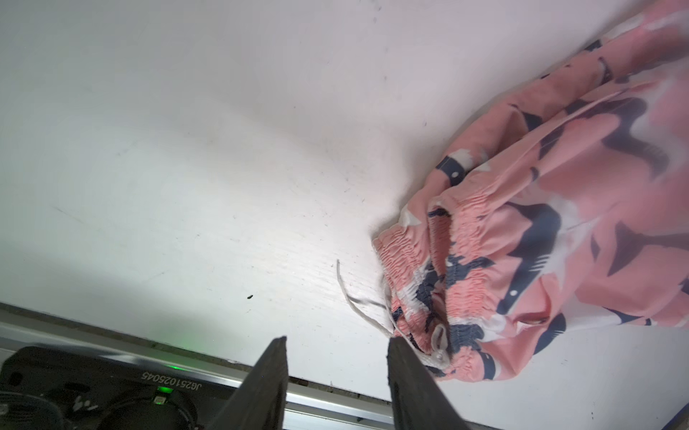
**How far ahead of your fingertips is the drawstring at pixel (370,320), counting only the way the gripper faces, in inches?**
The drawstring at pixel (370,320) is 3.9 in ahead.

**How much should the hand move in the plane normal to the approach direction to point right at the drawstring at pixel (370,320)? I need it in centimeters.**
You'd move 2.8 cm right and 10.2 cm down.

